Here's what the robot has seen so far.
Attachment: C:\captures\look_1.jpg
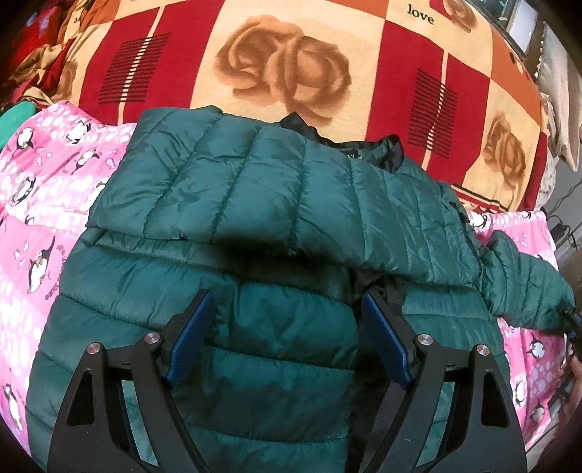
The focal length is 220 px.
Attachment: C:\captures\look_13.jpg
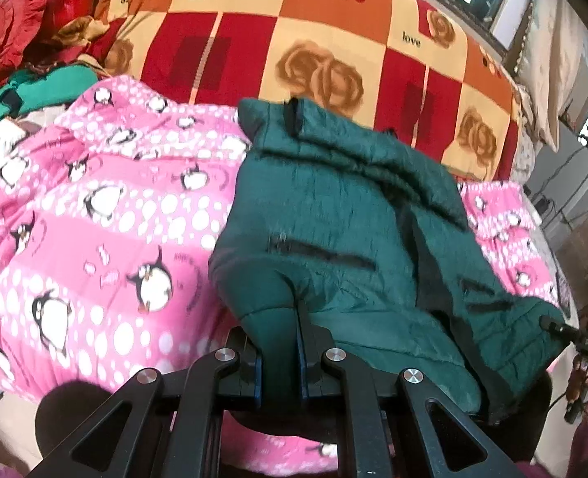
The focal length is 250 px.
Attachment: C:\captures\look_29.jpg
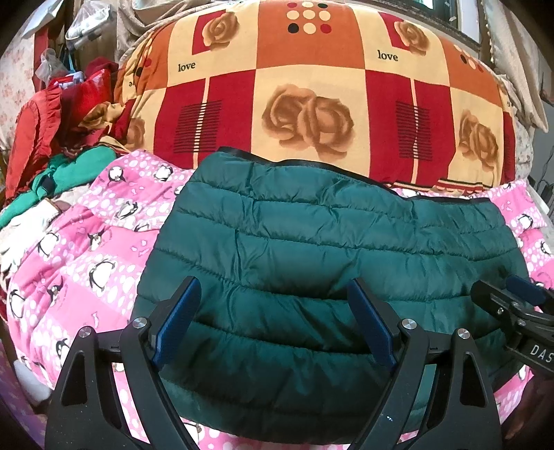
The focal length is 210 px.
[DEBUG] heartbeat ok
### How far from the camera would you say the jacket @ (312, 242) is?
6.4 in

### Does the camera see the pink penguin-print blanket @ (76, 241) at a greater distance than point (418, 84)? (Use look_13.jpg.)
No

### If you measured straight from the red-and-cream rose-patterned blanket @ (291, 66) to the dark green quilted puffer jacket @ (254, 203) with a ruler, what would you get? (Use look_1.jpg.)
9.8 in

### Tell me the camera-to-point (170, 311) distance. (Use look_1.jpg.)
4.2 in

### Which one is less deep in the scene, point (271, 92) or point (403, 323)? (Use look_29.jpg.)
Point (403, 323)

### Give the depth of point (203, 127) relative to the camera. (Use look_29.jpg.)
18.0 in

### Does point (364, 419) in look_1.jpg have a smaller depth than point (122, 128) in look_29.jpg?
Yes

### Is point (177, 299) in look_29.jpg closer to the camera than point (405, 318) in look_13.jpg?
Yes

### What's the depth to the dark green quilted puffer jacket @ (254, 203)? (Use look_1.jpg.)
5.7 in

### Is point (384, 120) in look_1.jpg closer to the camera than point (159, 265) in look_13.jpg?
No

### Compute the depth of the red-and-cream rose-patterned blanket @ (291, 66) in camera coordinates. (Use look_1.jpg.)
9.9 in

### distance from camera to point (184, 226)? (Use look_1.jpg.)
5.0 in

